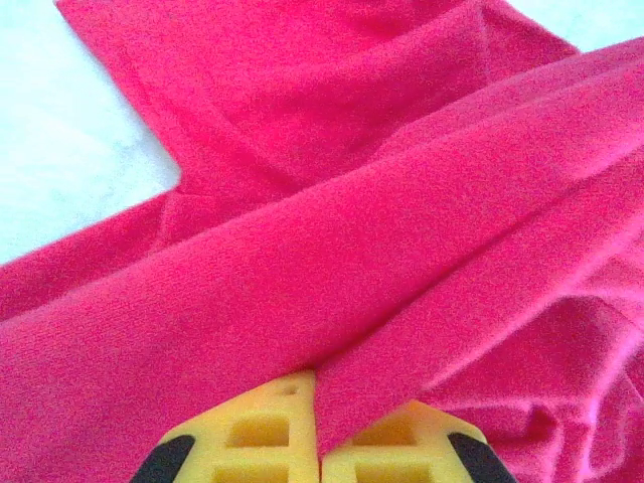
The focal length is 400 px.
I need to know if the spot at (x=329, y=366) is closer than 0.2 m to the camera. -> Yep.
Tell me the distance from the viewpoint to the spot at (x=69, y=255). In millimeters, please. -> Approximately 145 mm.
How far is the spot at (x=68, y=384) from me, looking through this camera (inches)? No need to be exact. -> Approximately 4 in.
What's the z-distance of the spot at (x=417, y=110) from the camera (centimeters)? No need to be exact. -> Approximately 18 cm.
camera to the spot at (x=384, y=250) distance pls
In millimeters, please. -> Approximately 85 mm.
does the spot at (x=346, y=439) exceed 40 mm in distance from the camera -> Yep.
